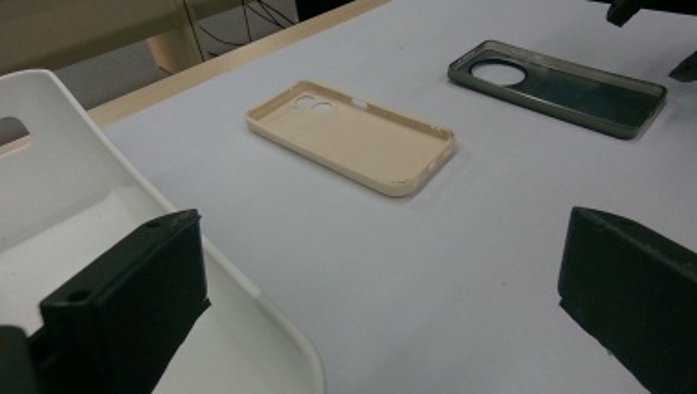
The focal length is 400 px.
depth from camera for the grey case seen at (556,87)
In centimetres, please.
35 centimetres

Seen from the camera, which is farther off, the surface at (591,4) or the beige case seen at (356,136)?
The surface at (591,4)

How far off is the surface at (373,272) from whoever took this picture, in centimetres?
23 centimetres

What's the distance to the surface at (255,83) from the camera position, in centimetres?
41 centimetres

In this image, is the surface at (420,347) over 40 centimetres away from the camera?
No

